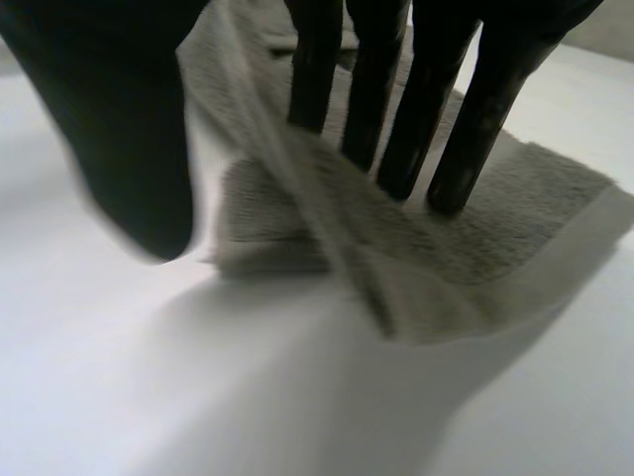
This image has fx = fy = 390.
hey which is further back, point (x=428, y=419) or point (x=167, y=313)
point (x=167, y=313)
Distance between point (x=18, y=396) and point (x=246, y=430) please
(Unit: centimetres) Digits only.
8.2
What is the distance between point (x=167, y=313) and point (x=428, y=419), measured point to point? (Unit: centimetres) Digits only.
10.7
